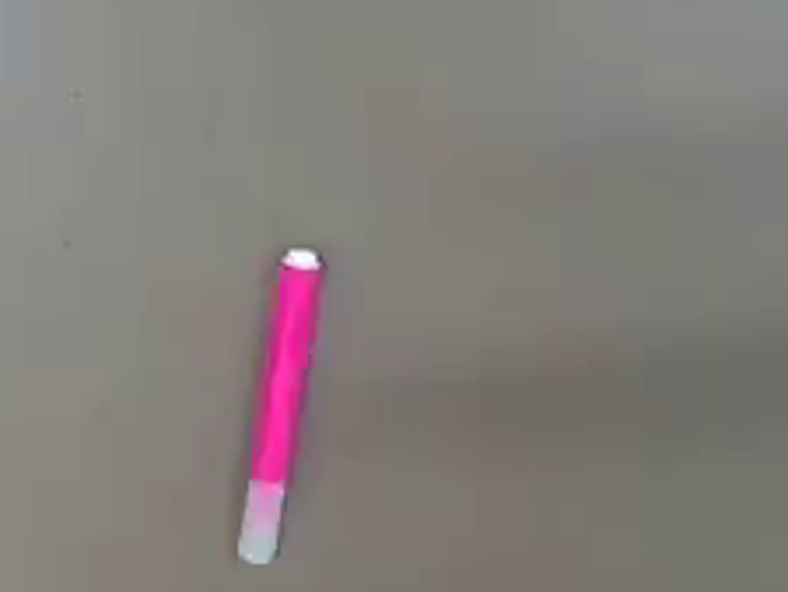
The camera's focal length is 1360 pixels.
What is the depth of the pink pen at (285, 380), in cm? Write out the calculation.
Real size ~ 13.5 cm
Endpoints: (257, 565), (306, 250)
Size in pixels = sqrt((306 - 257)**2 + (565 - 250)**2) = 319 px
Depth = focal length * real size / size in pixels = 1360 * 13.5 / 319 = 57.6 cm
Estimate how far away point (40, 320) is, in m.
0.56
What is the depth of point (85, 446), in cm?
57.2
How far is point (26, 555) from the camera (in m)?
0.58
